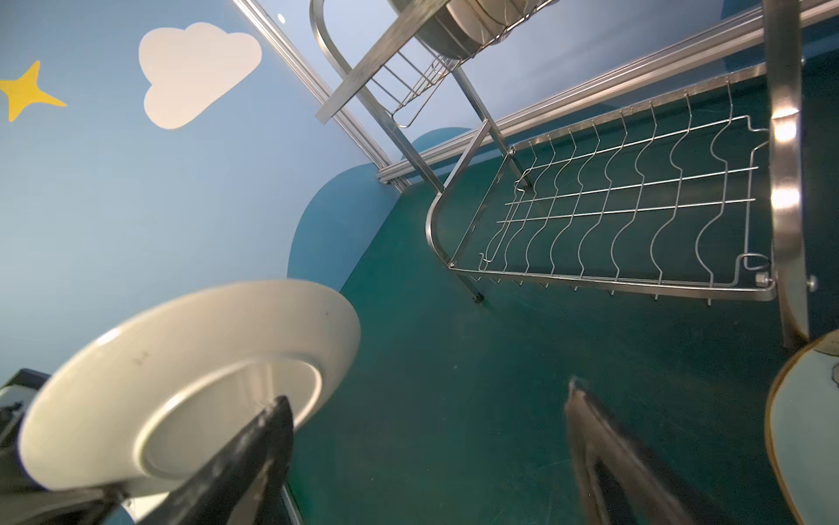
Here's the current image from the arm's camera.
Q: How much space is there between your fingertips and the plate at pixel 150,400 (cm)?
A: 17.3 cm away.
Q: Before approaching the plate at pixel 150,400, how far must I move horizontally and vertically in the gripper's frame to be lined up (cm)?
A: You'd move 15.4 cm to the left and 5.9 cm down.
